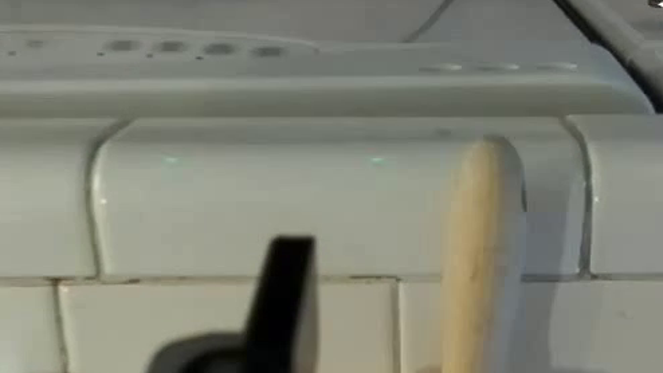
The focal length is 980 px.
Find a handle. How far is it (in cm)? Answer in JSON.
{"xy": [483, 220], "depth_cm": 27.9}
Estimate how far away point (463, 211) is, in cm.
28.1
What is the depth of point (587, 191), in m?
0.31
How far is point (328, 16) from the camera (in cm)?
53.5
